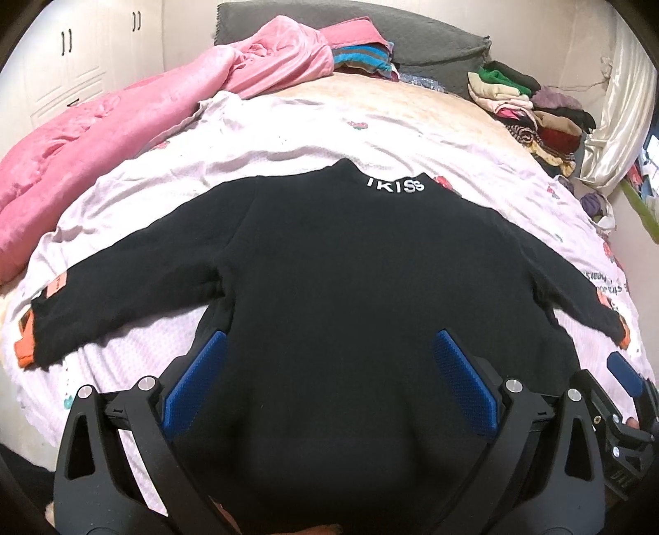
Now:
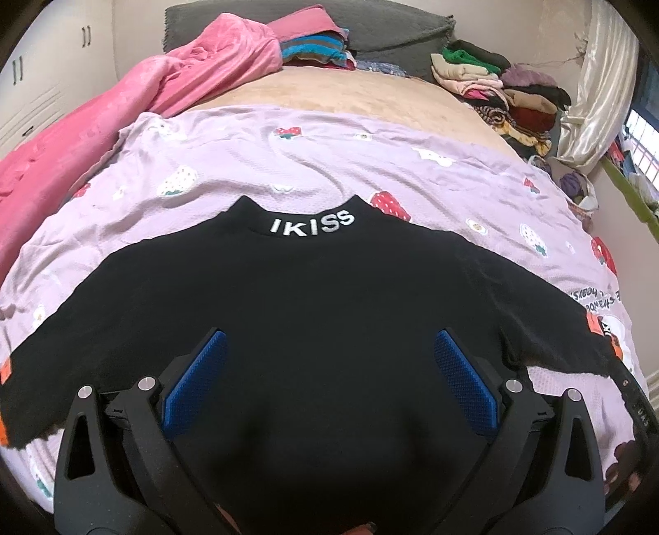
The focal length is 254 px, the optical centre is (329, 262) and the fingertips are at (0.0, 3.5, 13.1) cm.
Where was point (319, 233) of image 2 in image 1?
[402, 192]
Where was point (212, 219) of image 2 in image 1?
[321, 170]
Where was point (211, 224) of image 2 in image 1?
[320, 173]
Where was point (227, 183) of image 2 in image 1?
[324, 150]
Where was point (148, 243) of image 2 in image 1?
[263, 179]
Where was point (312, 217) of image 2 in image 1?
[397, 180]
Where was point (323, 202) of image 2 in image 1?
[399, 174]
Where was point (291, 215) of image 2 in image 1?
[380, 178]
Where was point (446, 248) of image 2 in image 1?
[487, 217]
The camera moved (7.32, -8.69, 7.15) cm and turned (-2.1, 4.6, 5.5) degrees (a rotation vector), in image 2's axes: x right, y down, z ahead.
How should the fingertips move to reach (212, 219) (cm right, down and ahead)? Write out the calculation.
Match in image 1: (321, 170)
Lens distortion: too large to triangulate
Depth ~ 24.6 cm
Right of the camera ~ -12.3 cm
Down from the camera ~ -4.5 cm
From the fingertips = (right, down, depth) - fingertips = (-12.3, -4.5, 24.6) - (0.0, 3.5, 13.1) = (-12.3, -8.0, 11.5) cm
Would closing now pinch that exact spot? no
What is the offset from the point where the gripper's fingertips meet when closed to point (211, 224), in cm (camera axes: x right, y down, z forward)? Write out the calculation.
Match in image 1: (320, 173)
Lens distortion: too large to triangulate
Depth ~ 24.3 cm
Right of the camera ~ -12.2 cm
Down from the camera ~ -4.0 cm
From the fingertips = (right, down, depth) - fingertips = (-12.2, -4.0, 24.3) - (0.0, 3.5, 13.1) = (-12.2, -7.5, 11.2) cm
Would closing now pinch that exact spot? no
